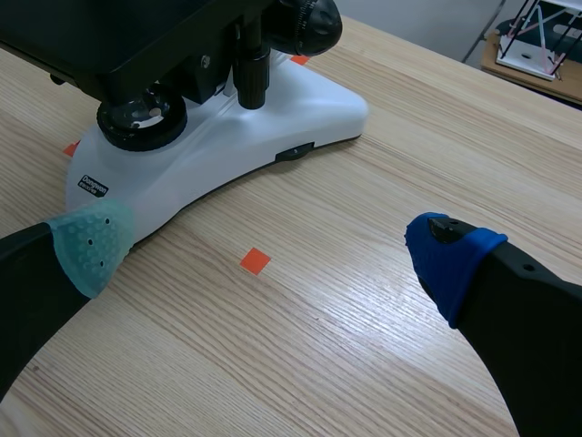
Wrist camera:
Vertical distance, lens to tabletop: 29 cm.
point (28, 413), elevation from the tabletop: 0 cm.
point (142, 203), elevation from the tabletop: 5 cm.
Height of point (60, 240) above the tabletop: 20 cm.
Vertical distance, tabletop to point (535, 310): 22 cm.
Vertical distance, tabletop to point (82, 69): 18 cm.
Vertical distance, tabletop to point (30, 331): 19 cm.
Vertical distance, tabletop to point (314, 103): 5 cm.
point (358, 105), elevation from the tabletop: 4 cm.
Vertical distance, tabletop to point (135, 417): 0 cm.
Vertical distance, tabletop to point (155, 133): 8 cm.
